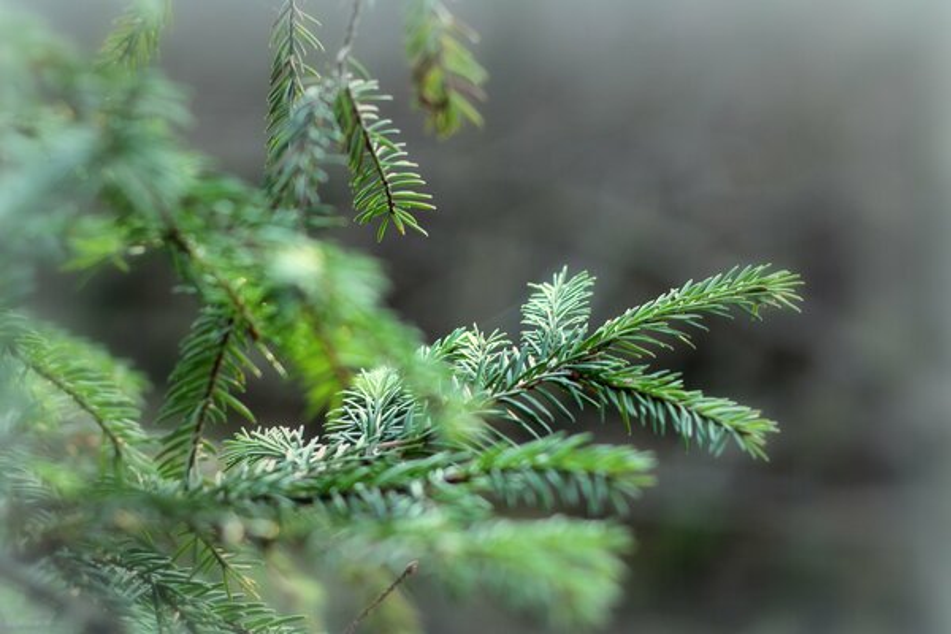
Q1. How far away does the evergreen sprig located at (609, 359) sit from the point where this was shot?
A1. 25 inches

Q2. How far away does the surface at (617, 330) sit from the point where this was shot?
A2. 25 inches

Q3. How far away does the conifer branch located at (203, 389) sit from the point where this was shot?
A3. 23 inches

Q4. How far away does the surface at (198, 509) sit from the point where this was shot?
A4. 20 inches

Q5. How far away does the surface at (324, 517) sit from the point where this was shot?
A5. 20 inches

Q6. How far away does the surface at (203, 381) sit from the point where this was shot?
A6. 22 inches

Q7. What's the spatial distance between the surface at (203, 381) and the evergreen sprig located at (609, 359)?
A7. 7 inches

